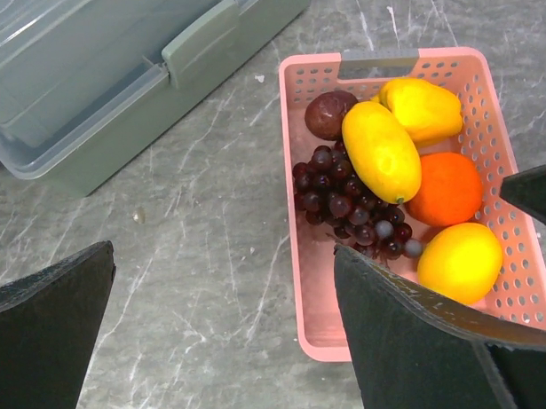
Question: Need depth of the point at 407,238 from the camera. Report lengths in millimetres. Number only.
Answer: 393

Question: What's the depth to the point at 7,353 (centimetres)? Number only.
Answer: 7.7

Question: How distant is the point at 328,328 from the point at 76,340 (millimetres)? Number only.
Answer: 316

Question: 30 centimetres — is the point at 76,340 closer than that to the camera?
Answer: yes

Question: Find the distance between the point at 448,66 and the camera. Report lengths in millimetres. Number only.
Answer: 419

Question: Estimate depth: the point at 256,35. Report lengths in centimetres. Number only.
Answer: 45.3

